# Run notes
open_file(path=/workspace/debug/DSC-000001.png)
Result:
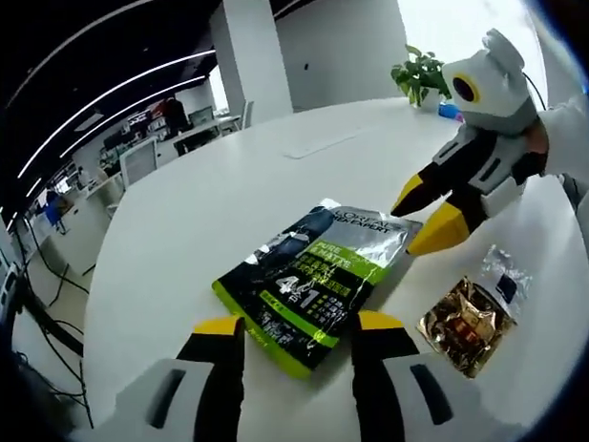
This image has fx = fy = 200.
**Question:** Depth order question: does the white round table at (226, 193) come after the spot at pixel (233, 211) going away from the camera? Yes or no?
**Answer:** yes

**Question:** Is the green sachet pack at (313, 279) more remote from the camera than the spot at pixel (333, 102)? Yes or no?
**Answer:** no

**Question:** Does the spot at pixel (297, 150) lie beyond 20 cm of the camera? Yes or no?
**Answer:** yes

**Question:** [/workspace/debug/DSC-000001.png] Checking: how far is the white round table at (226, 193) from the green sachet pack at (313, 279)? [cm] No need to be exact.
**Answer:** 23 cm

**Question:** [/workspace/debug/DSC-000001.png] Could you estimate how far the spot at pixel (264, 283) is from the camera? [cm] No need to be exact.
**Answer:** 15 cm

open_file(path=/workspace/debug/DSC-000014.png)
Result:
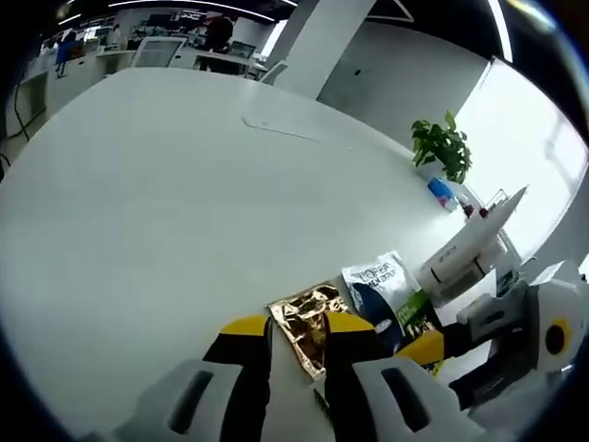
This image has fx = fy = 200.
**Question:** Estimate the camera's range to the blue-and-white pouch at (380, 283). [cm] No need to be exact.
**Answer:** 19 cm

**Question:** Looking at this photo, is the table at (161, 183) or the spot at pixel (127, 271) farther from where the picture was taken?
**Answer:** the table at (161, 183)

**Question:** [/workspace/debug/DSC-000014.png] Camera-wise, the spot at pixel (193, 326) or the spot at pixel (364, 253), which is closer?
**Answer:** the spot at pixel (193, 326)

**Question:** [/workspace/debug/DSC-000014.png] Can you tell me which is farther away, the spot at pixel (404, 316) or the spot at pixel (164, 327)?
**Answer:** the spot at pixel (404, 316)

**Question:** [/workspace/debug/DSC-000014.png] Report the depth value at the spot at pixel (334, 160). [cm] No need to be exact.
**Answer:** 38 cm

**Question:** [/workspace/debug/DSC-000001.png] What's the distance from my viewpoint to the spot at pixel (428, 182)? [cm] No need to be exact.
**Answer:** 16 cm

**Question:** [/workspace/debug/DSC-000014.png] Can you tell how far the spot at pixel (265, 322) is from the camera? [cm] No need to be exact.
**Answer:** 10 cm

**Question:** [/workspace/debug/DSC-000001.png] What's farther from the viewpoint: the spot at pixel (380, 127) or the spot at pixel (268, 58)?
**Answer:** the spot at pixel (268, 58)

